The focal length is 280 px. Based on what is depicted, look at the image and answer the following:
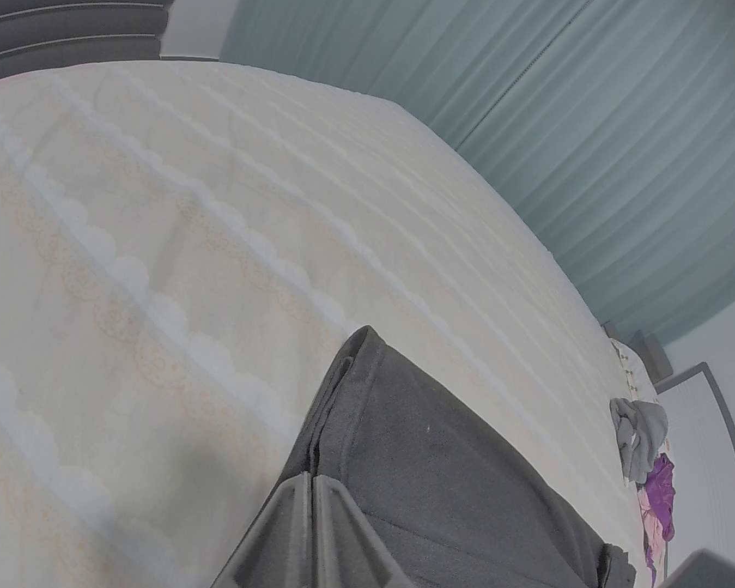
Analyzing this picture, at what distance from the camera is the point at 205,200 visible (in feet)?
0.543

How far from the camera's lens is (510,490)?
174 millimetres

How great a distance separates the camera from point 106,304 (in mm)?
93

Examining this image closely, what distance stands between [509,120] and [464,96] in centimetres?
23.4

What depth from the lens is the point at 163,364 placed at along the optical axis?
9.6cm

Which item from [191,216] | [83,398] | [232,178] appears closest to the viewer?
[83,398]

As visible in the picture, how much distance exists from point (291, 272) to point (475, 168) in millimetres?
1484

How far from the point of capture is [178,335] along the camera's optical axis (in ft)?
0.351

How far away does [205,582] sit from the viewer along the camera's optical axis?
0.189ft

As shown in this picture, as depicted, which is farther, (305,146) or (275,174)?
(305,146)

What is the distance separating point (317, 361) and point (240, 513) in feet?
0.275

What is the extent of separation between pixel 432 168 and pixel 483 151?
3.118 ft

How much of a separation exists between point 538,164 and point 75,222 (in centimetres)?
164.4

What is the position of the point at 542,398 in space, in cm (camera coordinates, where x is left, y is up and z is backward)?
(-21.4, -11.5, -30.2)

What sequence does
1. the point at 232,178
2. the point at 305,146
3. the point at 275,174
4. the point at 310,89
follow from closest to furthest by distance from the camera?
the point at 232,178 → the point at 275,174 → the point at 305,146 → the point at 310,89

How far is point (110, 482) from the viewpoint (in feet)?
0.193

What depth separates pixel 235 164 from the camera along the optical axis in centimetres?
20.9

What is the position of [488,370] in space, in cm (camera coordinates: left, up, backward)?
(-11.4, -6.7, -25.1)

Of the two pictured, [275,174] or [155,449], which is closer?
[155,449]

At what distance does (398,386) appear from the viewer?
0.160 meters

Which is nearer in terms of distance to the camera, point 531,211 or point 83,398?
point 83,398

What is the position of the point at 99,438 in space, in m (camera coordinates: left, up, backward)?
(0.096, -0.050, -0.065)

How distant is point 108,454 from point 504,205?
1.164 metres
